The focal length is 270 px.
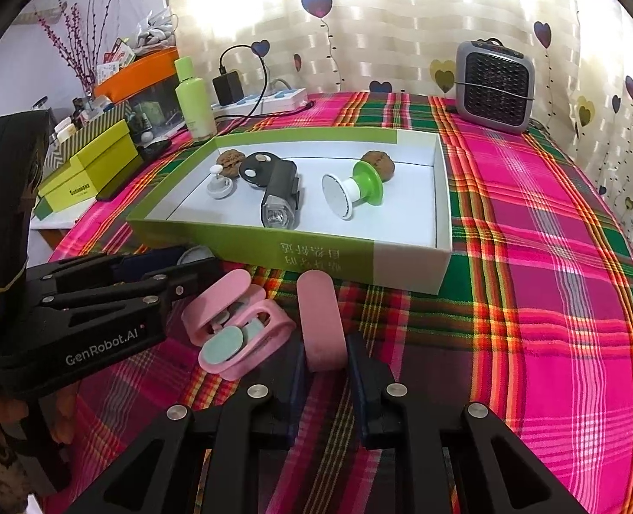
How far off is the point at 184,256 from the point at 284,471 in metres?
0.146

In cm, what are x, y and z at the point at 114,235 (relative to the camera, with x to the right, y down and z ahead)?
(-23.6, -2.9, 24.5)

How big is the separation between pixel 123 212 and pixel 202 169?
0.434 feet

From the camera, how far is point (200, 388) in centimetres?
12.0

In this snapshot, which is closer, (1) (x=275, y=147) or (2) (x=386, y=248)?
(2) (x=386, y=248)

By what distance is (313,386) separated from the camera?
0.114 m

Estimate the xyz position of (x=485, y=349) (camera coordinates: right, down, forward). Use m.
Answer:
(0.085, 0.045, 0.109)

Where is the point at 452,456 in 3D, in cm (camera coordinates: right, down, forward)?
(4.2, 6.1, 5.7)

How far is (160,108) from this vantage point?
493 mm

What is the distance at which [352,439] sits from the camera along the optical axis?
95mm

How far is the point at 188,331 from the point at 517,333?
0.583ft

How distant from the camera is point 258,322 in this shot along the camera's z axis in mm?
122

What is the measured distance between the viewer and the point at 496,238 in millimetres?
155

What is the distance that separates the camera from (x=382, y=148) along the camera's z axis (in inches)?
8.89

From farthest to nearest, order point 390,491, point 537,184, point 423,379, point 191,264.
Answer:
1. point 537,184
2. point 191,264
3. point 423,379
4. point 390,491

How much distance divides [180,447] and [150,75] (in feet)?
2.259

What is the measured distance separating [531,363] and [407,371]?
0.070m

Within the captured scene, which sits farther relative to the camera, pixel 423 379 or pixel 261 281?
pixel 261 281

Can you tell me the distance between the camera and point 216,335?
0.117m

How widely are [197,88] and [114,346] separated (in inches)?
16.15

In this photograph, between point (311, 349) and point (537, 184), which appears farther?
point (537, 184)

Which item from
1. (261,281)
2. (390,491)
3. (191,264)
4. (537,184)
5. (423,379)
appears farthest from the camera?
(537,184)

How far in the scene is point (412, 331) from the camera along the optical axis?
12.4 cm
